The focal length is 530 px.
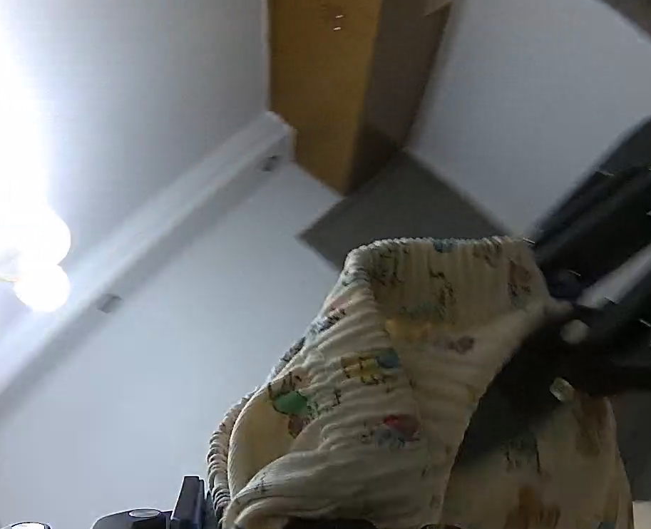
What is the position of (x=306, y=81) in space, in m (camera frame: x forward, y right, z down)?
(2.298, -0.058, -0.815)

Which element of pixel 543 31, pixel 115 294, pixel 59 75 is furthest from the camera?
pixel 115 294

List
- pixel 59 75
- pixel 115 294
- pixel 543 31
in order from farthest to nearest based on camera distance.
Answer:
pixel 115 294 > pixel 543 31 > pixel 59 75

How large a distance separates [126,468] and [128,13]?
5.852ft

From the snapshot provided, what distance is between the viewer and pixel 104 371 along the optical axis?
223.2 cm

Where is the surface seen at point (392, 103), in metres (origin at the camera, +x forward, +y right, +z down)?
(2.387, 0.320, -0.740)

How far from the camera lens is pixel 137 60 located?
1.72 metres

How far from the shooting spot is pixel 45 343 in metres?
2.06

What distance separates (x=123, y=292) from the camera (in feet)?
7.70

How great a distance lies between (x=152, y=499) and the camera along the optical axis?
1991 millimetres

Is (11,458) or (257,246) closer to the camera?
(11,458)

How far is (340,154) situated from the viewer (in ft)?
8.30

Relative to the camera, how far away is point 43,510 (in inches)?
74.78

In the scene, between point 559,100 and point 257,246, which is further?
point 257,246

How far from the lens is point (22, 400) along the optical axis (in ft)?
6.94

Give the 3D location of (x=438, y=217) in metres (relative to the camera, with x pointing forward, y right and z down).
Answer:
(2.777, 0.589, -0.255)

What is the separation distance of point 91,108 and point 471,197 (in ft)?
6.45

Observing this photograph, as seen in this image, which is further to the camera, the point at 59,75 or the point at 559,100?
the point at 559,100

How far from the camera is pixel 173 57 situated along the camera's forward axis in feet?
6.09

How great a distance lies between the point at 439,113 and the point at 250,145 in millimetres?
956

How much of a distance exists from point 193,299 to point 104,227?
21.03 inches

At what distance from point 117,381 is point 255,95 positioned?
147.8 cm

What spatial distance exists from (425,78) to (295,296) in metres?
1.23
